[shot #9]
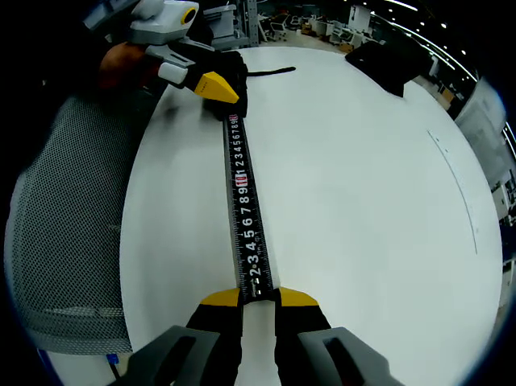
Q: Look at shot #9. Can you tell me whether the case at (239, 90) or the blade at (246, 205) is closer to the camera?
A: The blade.
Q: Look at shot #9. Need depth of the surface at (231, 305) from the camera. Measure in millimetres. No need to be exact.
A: 80 millimeters.
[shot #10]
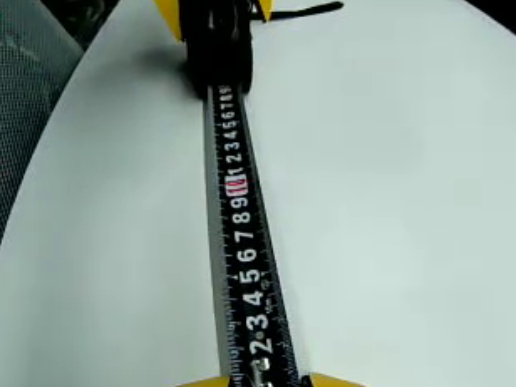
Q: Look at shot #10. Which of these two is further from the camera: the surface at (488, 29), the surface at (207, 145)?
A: The surface at (488, 29).
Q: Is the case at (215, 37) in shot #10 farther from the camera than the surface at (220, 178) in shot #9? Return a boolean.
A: True
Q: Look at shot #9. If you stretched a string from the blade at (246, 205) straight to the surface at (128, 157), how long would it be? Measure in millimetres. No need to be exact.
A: 217 millimeters.
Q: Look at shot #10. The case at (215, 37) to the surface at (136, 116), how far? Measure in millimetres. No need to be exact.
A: 76 millimeters.
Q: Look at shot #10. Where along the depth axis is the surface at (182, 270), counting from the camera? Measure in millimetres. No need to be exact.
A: 155 millimeters.
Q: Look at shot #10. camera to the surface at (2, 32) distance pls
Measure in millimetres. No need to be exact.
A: 252 millimeters.
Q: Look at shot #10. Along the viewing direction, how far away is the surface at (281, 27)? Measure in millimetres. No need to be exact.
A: 305 millimeters.
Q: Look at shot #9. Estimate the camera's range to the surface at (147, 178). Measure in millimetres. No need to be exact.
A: 173 millimeters.
